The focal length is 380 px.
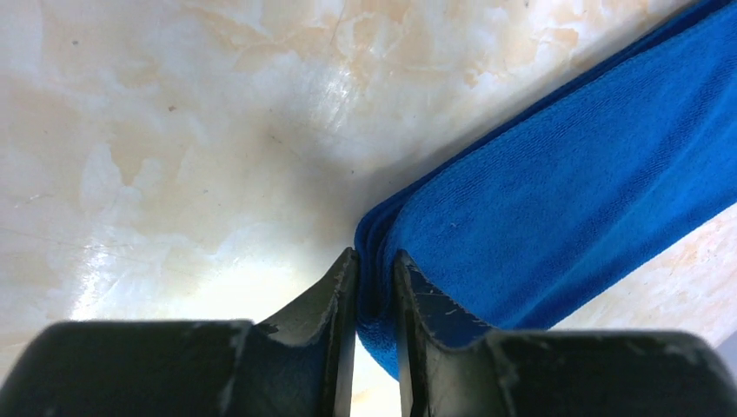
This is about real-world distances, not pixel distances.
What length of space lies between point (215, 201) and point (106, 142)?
3.5 centimetres

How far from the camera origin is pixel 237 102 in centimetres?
11.4

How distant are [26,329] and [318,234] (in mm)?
104

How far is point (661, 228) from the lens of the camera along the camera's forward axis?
24.4 cm

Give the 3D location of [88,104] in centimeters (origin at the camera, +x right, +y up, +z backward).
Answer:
(-7.7, 2.8, -9.9)

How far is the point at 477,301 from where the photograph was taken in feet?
0.677

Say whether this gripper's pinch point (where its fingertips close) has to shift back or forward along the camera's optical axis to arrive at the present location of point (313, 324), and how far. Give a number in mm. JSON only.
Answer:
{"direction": "back", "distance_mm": 73}

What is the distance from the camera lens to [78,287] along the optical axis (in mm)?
125

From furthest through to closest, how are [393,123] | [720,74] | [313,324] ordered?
[720,74], [393,123], [313,324]

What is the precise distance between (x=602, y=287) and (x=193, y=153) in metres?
0.257

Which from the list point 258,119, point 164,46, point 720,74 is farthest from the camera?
point 720,74

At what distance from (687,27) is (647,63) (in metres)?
0.026

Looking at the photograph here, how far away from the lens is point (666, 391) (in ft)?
0.098

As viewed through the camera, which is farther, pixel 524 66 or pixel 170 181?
pixel 524 66

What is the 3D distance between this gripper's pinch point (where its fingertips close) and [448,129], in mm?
59

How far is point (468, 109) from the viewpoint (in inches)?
5.86

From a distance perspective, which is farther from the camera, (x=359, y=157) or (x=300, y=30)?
(x=359, y=157)

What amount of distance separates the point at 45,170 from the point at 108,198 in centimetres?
1.6

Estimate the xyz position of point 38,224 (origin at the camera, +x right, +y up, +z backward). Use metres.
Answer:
(-0.100, -0.005, -0.110)

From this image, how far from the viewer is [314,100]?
0.403 feet

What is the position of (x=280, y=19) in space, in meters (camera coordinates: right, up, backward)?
(-0.027, 0.054, -0.106)

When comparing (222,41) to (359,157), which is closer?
(222,41)

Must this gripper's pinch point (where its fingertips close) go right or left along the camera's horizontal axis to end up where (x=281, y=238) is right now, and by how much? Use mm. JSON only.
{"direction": "left", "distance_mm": 37}

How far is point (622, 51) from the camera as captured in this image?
16.2 centimetres

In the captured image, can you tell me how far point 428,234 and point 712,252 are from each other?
339 mm

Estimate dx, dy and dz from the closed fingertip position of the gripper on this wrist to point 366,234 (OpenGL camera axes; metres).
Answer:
(-0.004, 0.008, -0.007)

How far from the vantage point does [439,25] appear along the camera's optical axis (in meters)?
0.126
